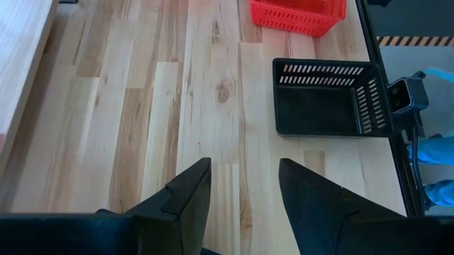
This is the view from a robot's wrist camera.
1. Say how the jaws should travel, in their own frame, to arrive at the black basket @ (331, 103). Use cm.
Right: 15.3 centimetres, down: 3.0 centimetres, forward: 26.1 centimetres
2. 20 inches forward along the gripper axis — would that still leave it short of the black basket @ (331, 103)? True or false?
False
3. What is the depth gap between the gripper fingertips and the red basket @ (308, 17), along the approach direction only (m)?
About 0.303 metres
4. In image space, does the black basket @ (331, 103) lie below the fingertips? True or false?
False
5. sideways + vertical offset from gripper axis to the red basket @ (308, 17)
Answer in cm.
Right: 11.4 centimetres, up: 9.9 centimetres
